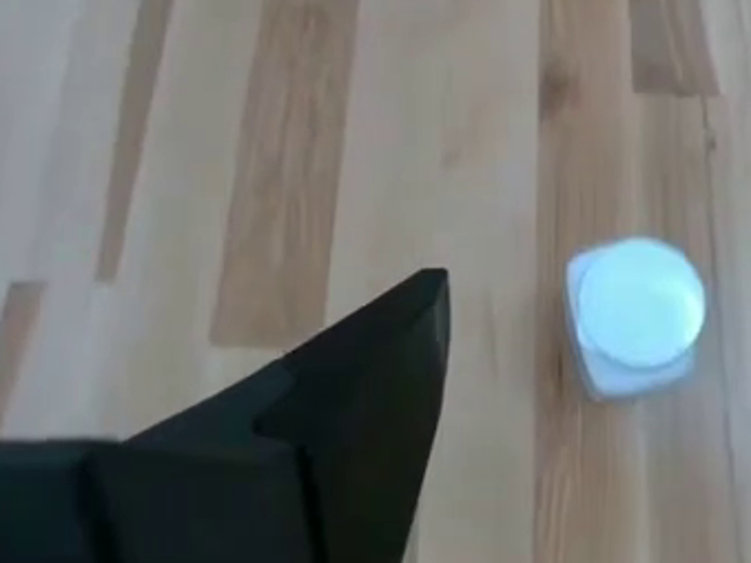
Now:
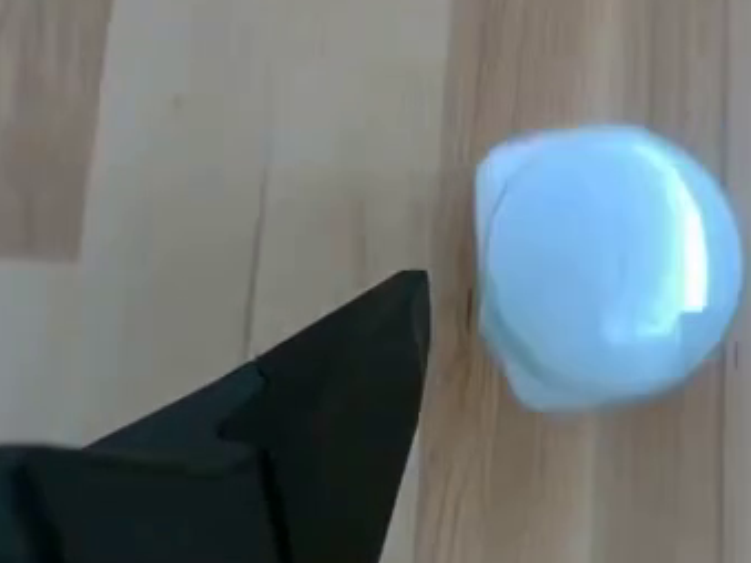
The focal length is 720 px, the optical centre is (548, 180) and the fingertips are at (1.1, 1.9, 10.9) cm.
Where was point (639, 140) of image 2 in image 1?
[658, 245]
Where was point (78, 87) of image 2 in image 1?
[319, 247]
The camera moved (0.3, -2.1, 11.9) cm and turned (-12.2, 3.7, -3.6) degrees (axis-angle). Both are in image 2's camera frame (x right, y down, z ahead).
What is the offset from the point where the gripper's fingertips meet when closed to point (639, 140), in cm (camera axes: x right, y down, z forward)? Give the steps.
Same point in image 1: (658, 245)
Lens distortion: small
Without the rotation = (658, 245) rotated by (12.2, -3.7, 3.6) degrees = (611, 97)
Shift in y = 97 - 140 = -43 px
Pixels from centre = 97 - 180 = -83 px
Depth = (focal length * move down - pixels from centre * move ahead) / shift = (720 * (-2.1) - (-83) * 11.9) / (-43) = (-1512 - (-987.7)) / (-43) = -524.3 / (-43) = 12.2 cm
Right of the camera = (x - centre x) * depth / focal length = (639 - 548) * 12.2 / 720 = 1.5 cm
Down from the camera = (y - centre y) * depth / focal length = (140 - 180) * 12.2 / 720 = -0.7 cm
From the fingertips = (right, down, depth) - fingertips = (1.5, -0.7, 12.2) - (1.1, 1.9, 10.9) = (0.4, -2.6, 1.3) cm
Would the fingertips close on that exact spot? no
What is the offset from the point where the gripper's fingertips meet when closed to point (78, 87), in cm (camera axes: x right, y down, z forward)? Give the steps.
Same point in image 1: (319, 247)
Lens distortion: small
Without the rotation = (319, 247) rotated by (12.2, -3.7, 3.6) degrees = (266, 76)
Shift in x = 266 - 78 = 188 px
Pixels from centre = 266 - 548 = -282 px
Depth = (focal length * move right - pixels from centre * move ahead) / shift = (720 * 0.3 - (-282) * 11.9) / 188 = (216 - (-3355.8)) / 188 = 3571.8 / 188 = 19.0 cm
Right of the camera ~ -12.6 cm
Down from the camera ~ -2.5 cm
From the fingertips = (right, down, depth) - fingertips = (-12.6, -2.5, 19.0) - (1.1, 1.9, 10.9) = (-13.7, -4.4, 8.1) cm
Would the fingertips close on that exact spot? no
